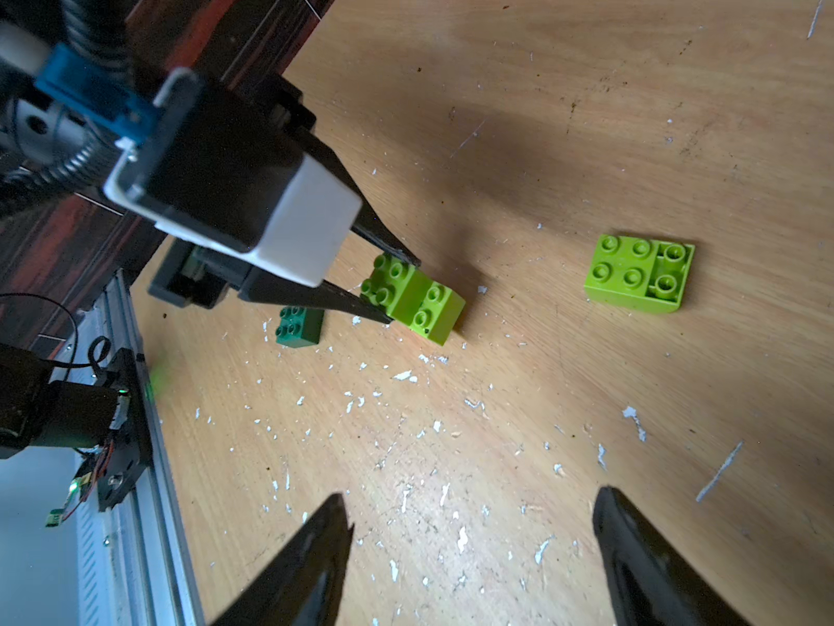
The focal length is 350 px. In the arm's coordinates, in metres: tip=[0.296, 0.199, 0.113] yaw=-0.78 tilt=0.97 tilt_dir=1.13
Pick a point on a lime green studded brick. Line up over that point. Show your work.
Lime green studded brick: at (637, 277)
Where the gripper would land: (556, 497)
Error right in the image: about 0.056 m
Error up in the image: about 0.097 m
Image right, in the arm's axes = (cos(yaw), sin(yaw)) = (cos(-0.78), sin(-0.78)) = (0.711, -0.703)
Image up, in the arm's axes = (-sin(yaw), cos(yaw)) = (0.703, 0.711)
Move = error right * image right + error up * image up = 0.056 * (0.711, -0.703) + 0.097 * (0.703, 0.711) = (0.108, 0.030) m
New position = tip + move = (0.296, 0.199) + (0.108, 0.030) = (0.404, 0.229) m
Length of the move = sqrt(0.108^2 + 0.030^2) = 0.112 m
Lined up already (within 0.02 m)? 0.112 >= 0.02, so no
